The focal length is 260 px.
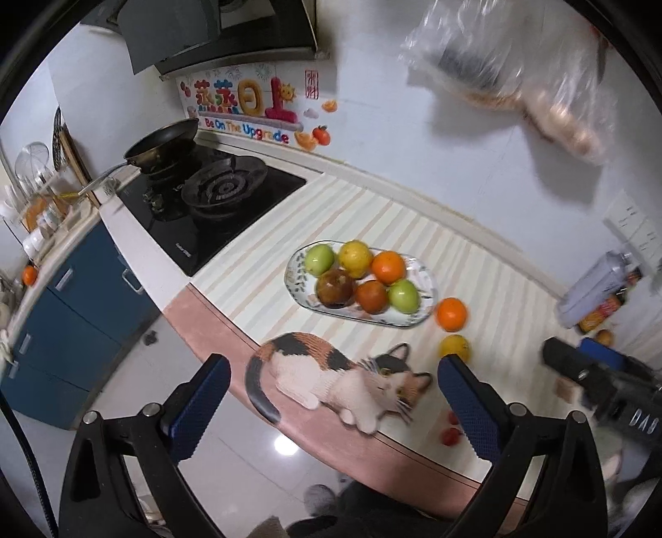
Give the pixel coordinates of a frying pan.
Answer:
[161,142]

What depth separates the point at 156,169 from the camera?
671 millimetres

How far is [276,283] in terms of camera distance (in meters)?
0.482

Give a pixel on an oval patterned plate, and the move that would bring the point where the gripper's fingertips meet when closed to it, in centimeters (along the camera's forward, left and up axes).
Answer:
[426, 289], offset (32.3, -17.5, 1.9)

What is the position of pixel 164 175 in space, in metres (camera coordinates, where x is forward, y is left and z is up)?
(0.687, 0.585, 0.367)

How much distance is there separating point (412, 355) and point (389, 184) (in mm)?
416

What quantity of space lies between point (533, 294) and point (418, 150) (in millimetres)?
434

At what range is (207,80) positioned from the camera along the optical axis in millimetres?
627

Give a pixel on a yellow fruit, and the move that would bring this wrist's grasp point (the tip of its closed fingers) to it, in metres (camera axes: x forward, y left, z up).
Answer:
(454, 347), offset (0.230, -0.192, -0.069)

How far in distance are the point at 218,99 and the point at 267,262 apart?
709 mm

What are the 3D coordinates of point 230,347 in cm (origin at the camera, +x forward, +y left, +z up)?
(40.8, 17.8, -11.4)

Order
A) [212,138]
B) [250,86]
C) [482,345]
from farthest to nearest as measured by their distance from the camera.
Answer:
[212,138] > [250,86] > [482,345]

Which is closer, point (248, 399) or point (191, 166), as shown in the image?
point (248, 399)

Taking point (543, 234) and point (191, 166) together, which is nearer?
point (543, 234)

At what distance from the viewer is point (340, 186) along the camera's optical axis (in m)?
0.655

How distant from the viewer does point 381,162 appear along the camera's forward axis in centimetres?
56.9

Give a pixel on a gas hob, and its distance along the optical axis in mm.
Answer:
(215, 194), 612 mm

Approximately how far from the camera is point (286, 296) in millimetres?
465

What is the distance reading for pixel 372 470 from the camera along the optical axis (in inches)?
11.82

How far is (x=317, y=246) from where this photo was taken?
0.455m

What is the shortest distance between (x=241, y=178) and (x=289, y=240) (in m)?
0.271
